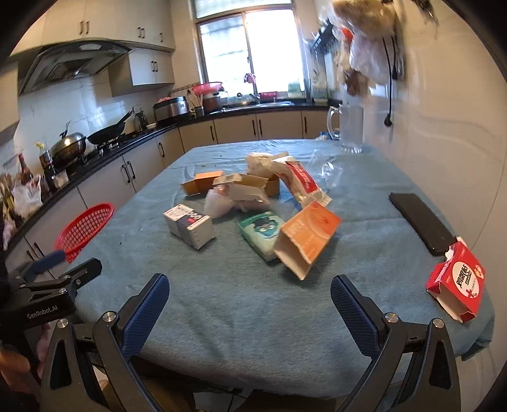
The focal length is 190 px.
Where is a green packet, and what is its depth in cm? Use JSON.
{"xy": [262, 233], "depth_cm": 23.8}
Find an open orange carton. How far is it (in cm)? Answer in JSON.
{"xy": [305, 239], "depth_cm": 19.2}
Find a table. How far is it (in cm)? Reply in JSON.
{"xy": [253, 317], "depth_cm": 16.6}
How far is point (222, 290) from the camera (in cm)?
19.6
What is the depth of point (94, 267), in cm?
14.1
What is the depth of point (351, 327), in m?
0.077
